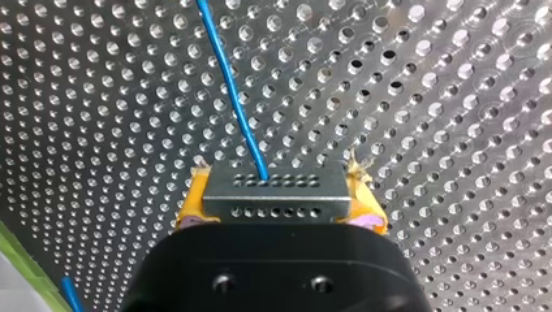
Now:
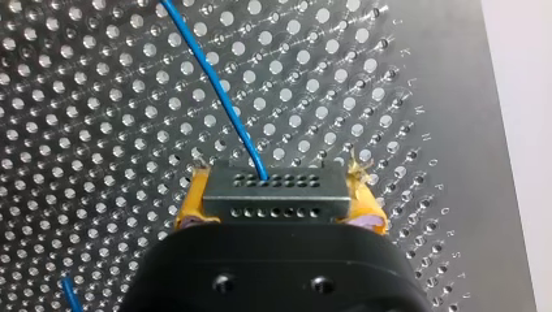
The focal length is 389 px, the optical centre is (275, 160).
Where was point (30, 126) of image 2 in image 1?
out of view
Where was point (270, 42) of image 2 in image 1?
out of view
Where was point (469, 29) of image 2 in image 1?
out of view
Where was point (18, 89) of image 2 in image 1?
out of view
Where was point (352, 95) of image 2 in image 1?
out of view
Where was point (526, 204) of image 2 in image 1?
out of view
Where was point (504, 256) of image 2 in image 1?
out of view
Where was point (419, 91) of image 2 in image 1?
out of view
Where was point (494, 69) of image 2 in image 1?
out of view
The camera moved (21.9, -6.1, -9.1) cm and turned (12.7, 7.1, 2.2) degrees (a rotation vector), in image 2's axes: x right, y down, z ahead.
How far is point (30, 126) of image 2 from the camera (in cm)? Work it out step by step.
Same point in image 1: out of view, so can't triangulate
Depth by eye: about 31.1 cm
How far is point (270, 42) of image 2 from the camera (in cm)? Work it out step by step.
Same point in image 1: out of view, so can't triangulate
Depth by eye: about 26.3 cm
